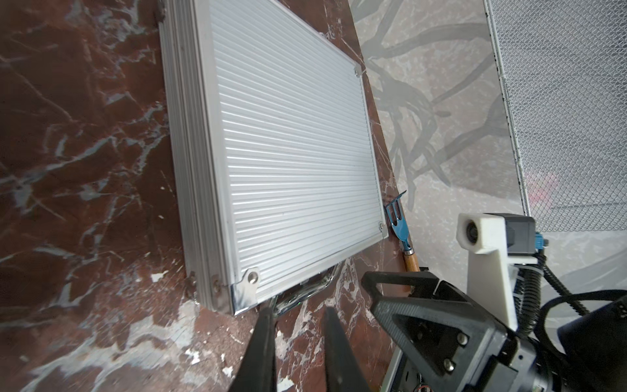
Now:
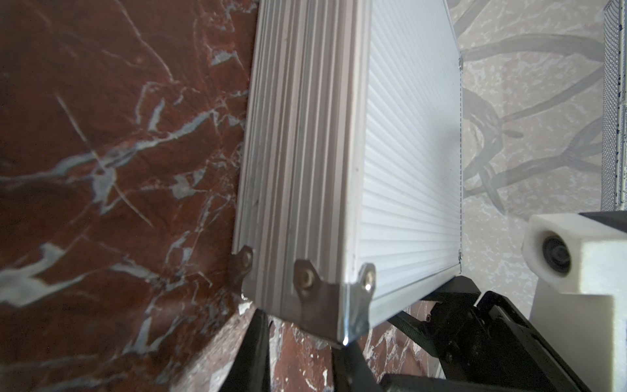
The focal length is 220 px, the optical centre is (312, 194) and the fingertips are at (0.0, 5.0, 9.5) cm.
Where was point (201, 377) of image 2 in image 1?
[120, 326]
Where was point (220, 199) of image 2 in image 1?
[124, 198]
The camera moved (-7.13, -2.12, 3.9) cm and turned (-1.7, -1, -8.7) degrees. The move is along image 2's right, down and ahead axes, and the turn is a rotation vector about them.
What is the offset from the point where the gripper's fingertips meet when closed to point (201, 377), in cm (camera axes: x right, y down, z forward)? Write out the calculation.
Same point in image 1: (120, 326)
Lens distortion: small
With the camera's turn undone = (120, 326) rotated by (1.7, 1, 8.7) degrees = (113, 286)
Parallax in y = 286 - 377 = -91 px
Pixels from centre = 286 - 194 = 92 px
Depth = (focal length · move down - pixels from centre · move ahead) / parallax = (220 · (-2.12) - 92 · 3.9) / (-91) = (-466.4 - 358.8) / (-91) = -825.2 / (-91) = 9.1 cm
Right of the camera ≈ -4.6 cm
Down from the camera ≈ 7.1 cm
Offset = (right, down, depth) - fingertips = (-4.6, 7.1, 9.1) - (0.0, 5.0, 9.5) = (-4.6, 2.1, -0.4) cm
Is that point where the fingertips would close? maybe
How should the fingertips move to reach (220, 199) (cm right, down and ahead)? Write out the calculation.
Same point in image 1: (124, 198)
Lens distortion: small
With the camera's turn undone = (124, 198) rotated by (1.7, 1, 8.7) degrees = (132, 164)
Parallax in x = 132 - 220 = -88 px
Pixels from centre = 132 - 312 = -180 px
Depth = (focal length · move right - pixels from centre · move ahead) / parallax = (220 · (-7.13) - (-180) · 3.9) / (-88) = (-1568.6 - (-702)) / (-88) = -866.6 / (-88) = 9.8 cm
Right of the camera = (x - centre x) · depth / focal length = (220 - 312) · 9.8 / 220 = -4.1 cm
Down from the camera = (y - centre y) · depth / focal length = (199 - 194) · 9.8 / 220 = 0.2 cm
Offset = (right, down, depth) - fingertips = (-4.1, 0.2, 9.8) - (0.0, 5.0, 9.5) = (-4.1, -4.8, 0.3) cm
Is that point where the fingertips would close? no
